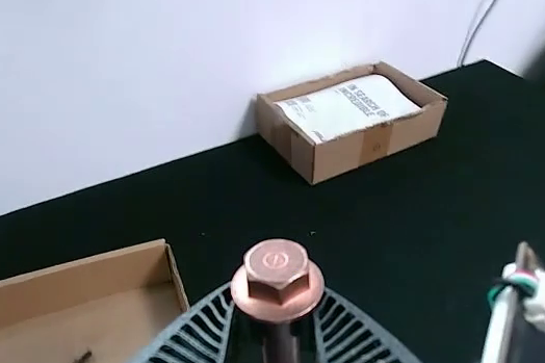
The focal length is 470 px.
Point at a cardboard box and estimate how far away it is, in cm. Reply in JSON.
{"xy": [317, 162], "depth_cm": 47.4}
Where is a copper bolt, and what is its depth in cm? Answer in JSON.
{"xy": [278, 284], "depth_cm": 10.5}
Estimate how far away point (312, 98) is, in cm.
54.3
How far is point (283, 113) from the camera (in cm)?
49.0
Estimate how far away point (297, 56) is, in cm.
52.9
